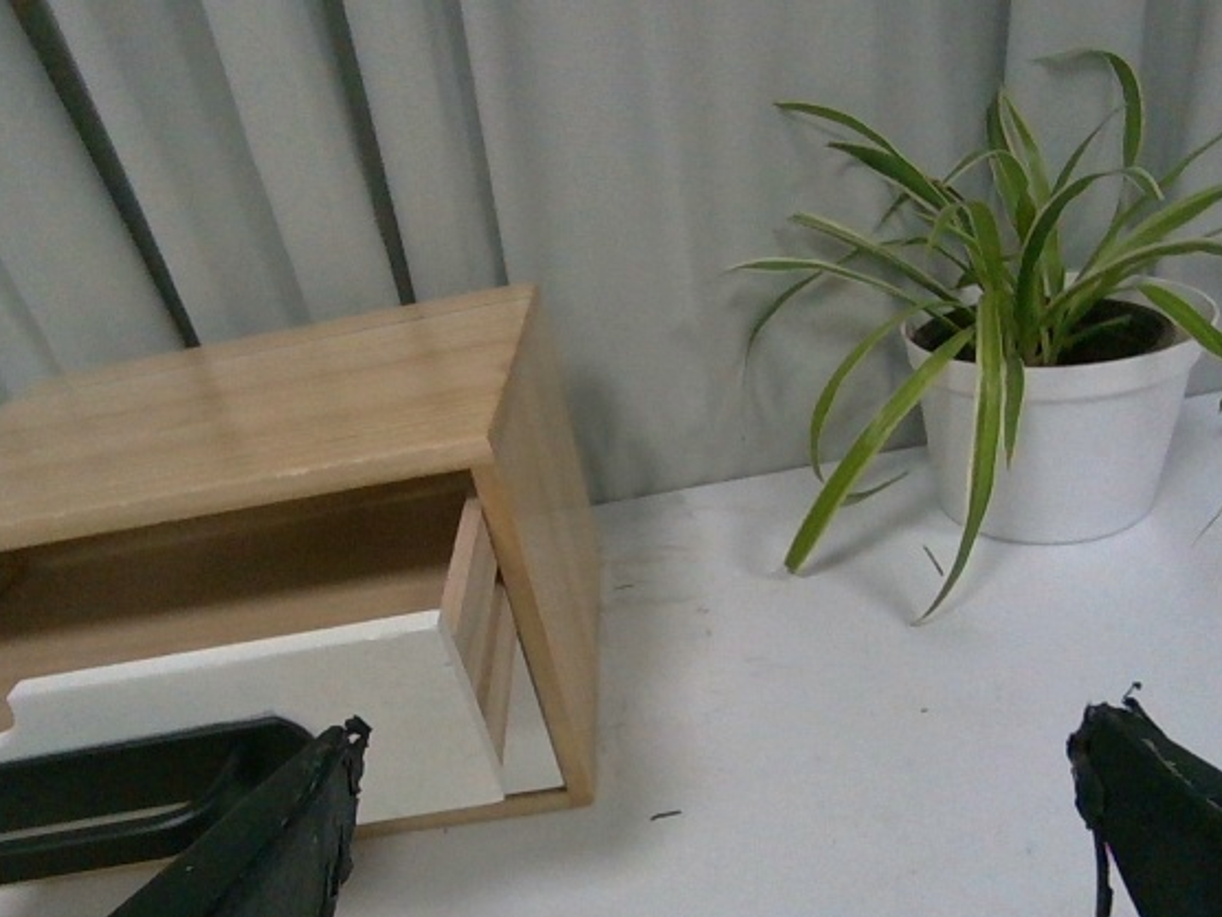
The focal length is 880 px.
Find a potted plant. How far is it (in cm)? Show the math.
Location: (1007, 319)
Edge pixels: (1003, 89), (1077, 536)
Apparent size = sqrt((1077 - 1003)**2 + (536 - 89)**2) = 453 px
Real size ~ 27.9 cm
Distance = focal length * real size / apparent size = 880 * 27.9 / 453 = 54.2 cm
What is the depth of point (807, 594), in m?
0.56
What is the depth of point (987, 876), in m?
0.37
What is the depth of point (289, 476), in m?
0.34
